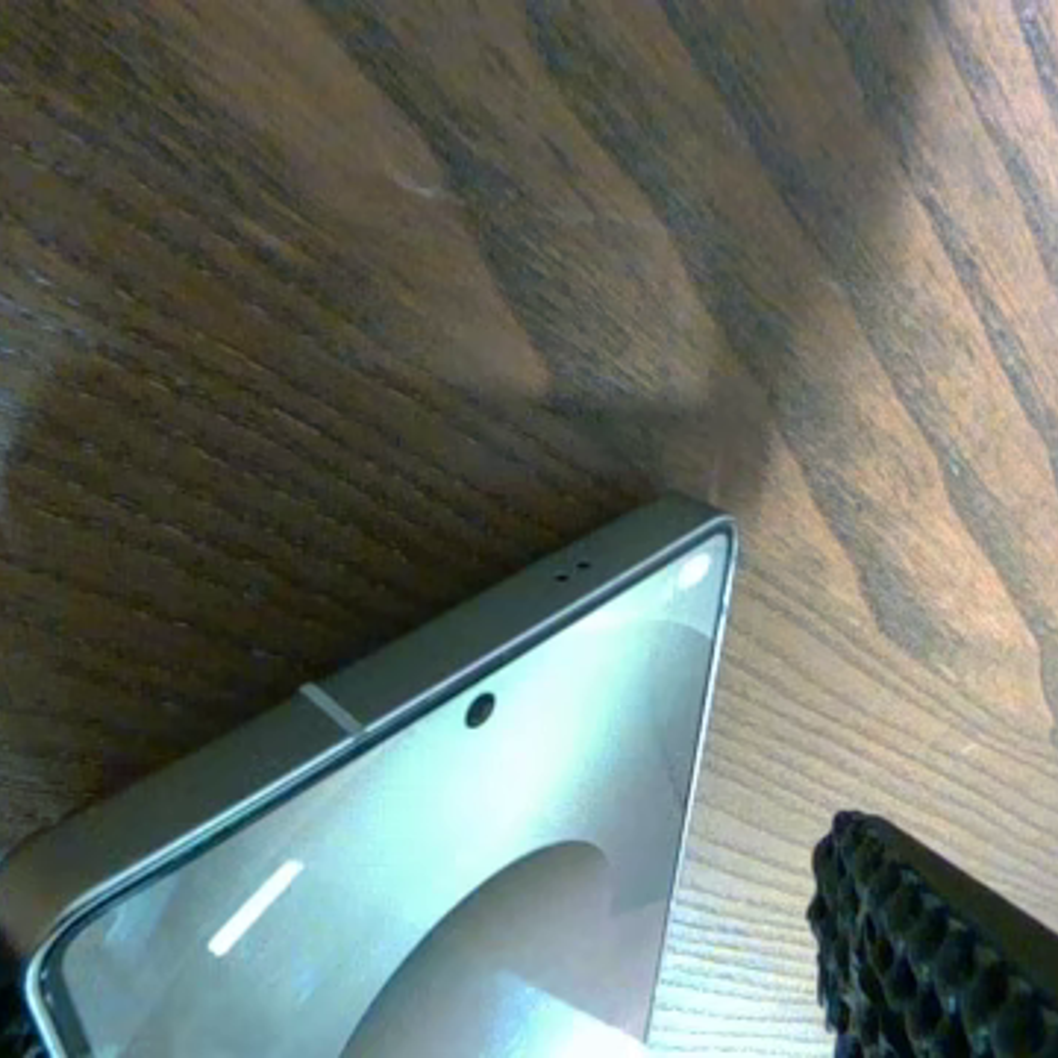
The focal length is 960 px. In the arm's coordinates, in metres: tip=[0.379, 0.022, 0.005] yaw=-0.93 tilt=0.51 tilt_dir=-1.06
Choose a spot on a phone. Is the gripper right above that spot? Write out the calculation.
Phone: at (377, 886)
Going straight down, the gripper lands at: (468, 853)
Offset right in the picture ≈ -0.010 m
Offset up in the picture ≈ 0.003 m
Picture right, in the arm's axes = (cos(yaw), sin(yaw)) = (cos(-0.93), sin(-0.93)) = (0.598, -0.802)
Picture up, in the arm's axes = (-sin(yaw), cos(yaw)) = (0.802, 0.598)
Move = offset right * picture right + offset up * picture up = -0.010 * (0.598, -0.802) + 0.003 * (0.802, 0.598) = (-0.004, 0.010) m
New position = tip + move = (0.379, 0.022) + (-0.004, 0.010) = (0.375, 0.032) m
Length of the move = sqrt((-0.004)^2 + 0.010^2) = 0.011 m
Lined up (within 0.02 m)? 0.011 < 0.02, so yes
